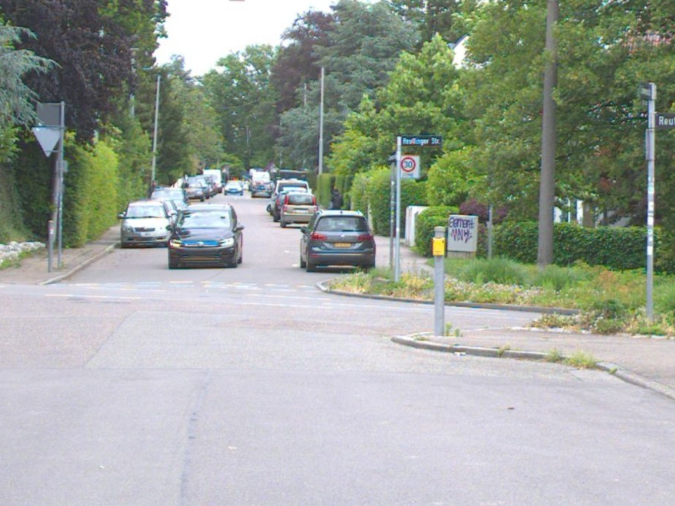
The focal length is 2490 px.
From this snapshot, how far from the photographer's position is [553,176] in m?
62.7

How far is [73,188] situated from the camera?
78843 millimetres

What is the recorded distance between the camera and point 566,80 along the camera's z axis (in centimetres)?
5669

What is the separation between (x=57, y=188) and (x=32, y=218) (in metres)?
3.72

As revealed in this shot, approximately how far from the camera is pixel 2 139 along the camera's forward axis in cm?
6562

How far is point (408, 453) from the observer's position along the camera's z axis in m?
15.3

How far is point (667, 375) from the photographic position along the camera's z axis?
881 inches

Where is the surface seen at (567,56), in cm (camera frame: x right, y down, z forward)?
(513, -437, 5534)

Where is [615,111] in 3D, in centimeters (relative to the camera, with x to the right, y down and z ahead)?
(642, -325, 5744)

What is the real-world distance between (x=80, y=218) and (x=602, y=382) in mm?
57713

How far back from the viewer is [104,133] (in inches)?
2974

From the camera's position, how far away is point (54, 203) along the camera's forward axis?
7862cm

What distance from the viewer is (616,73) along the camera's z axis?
2179 inches

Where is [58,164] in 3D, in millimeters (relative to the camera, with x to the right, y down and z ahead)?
(-8773, -2770, 78802)
